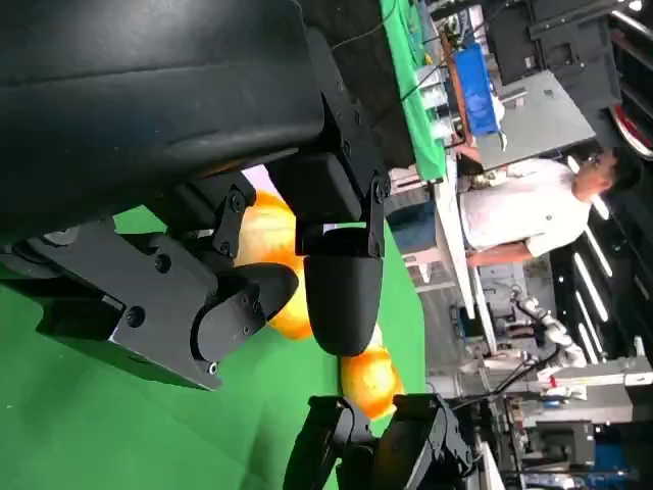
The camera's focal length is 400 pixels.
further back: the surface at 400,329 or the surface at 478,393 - the surface at 478,393
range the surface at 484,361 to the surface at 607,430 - 335 cm
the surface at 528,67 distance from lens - 214 cm
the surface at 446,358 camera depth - 284 cm
